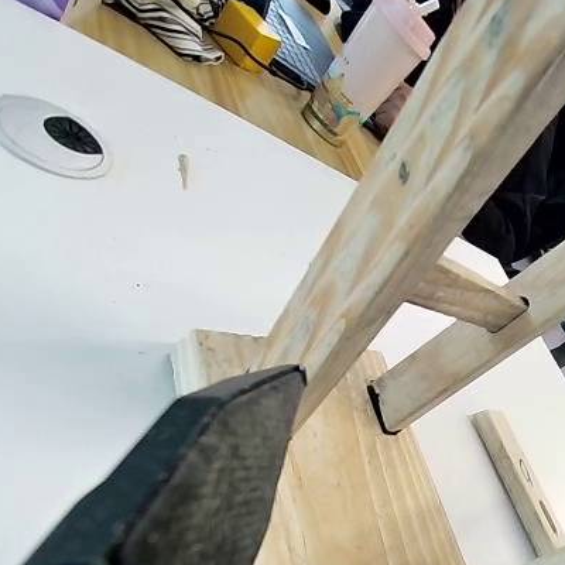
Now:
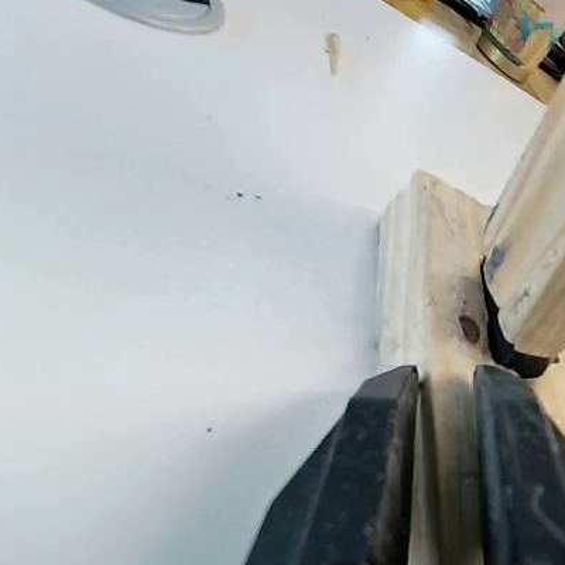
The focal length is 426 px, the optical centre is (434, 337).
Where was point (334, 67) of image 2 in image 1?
[184, 181]
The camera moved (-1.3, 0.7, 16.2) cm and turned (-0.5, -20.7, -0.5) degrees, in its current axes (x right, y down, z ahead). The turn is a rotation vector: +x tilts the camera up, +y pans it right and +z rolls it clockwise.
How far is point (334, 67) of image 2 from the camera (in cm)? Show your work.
Match in image 1: (184, 181)
Lens distortion: small
Corrected for the turn = (184, 181) rotated by (0.5, 20.7, 0.5) degrees = (362, 195)
Disparity in y = 195 - 67 = 128 px
Pixels from centre = 195 - 337 = -142 px
Depth = (focal length · move down - pixels from centre · move ahead) / disparity = (426 · 0.7 - (-142) · 16.2) / 128 = (298.2 - (-2300.4)) / 128 = 2598.6 / 128 = 20.3 cm
